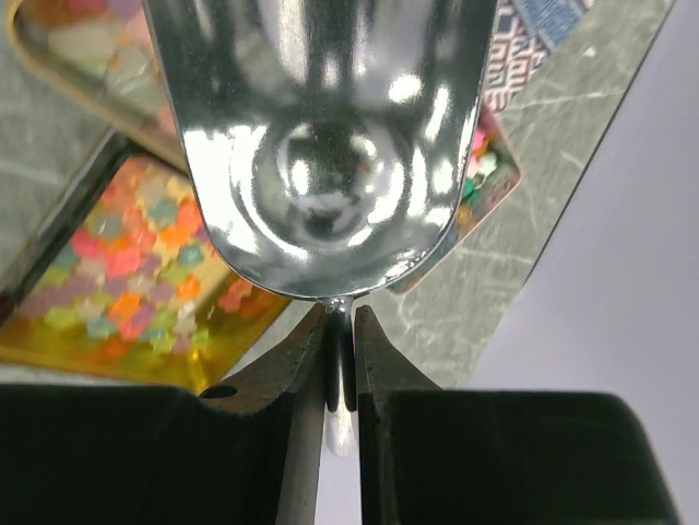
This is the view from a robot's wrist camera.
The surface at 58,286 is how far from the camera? Roughly 30.0cm
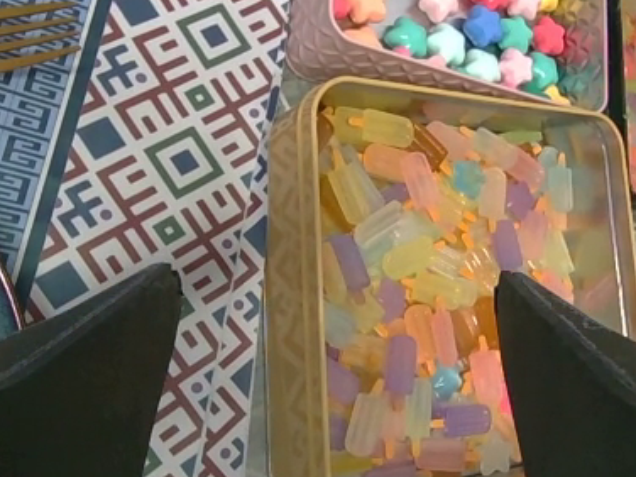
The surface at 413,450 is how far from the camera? Roughly 31.2cm
